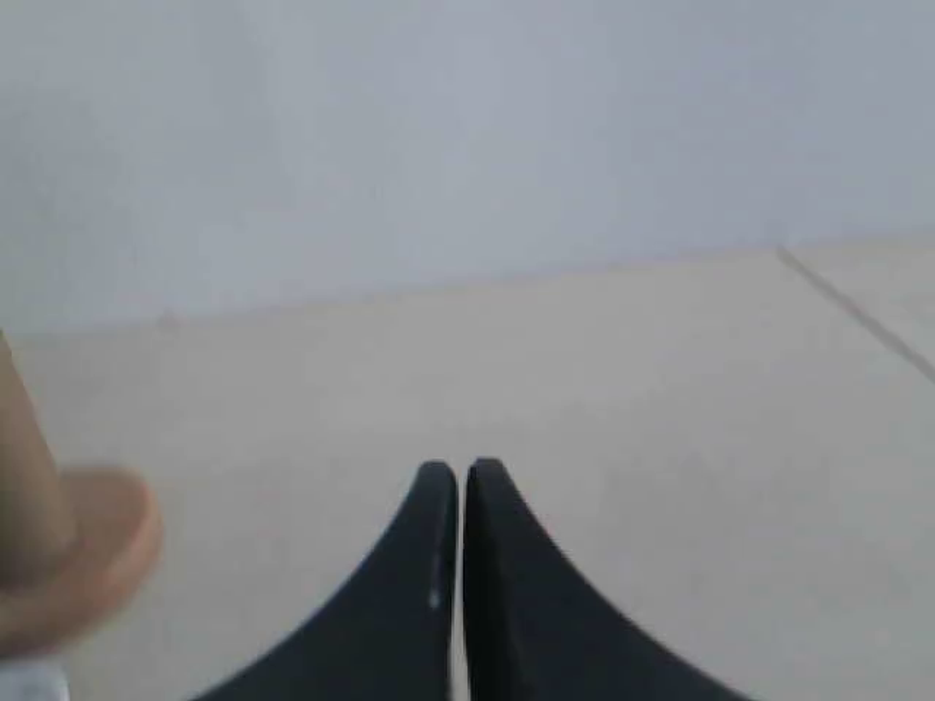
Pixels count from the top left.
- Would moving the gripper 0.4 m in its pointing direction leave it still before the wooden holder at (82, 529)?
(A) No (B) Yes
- A
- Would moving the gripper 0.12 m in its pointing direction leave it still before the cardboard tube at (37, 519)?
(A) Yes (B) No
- A
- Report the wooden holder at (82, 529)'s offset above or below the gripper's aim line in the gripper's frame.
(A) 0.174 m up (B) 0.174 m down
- B
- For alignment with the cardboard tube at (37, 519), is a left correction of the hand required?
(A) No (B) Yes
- B
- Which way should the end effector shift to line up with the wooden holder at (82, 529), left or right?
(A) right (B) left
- B
